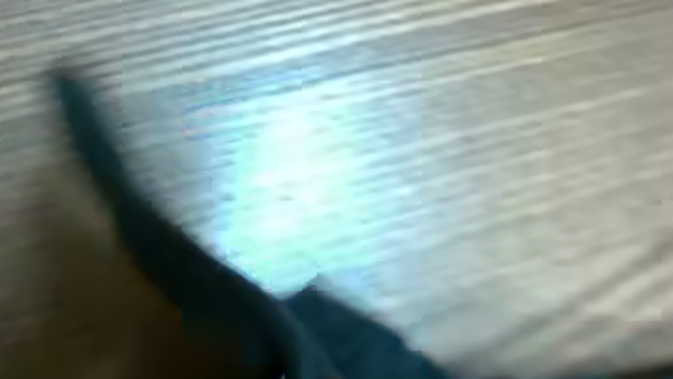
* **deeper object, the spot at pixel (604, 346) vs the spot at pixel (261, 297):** the spot at pixel (604, 346)
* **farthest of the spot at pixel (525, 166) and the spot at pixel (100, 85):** the spot at pixel (525, 166)
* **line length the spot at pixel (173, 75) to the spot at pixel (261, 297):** 0.075 metres
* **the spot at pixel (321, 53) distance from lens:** 0.202 metres
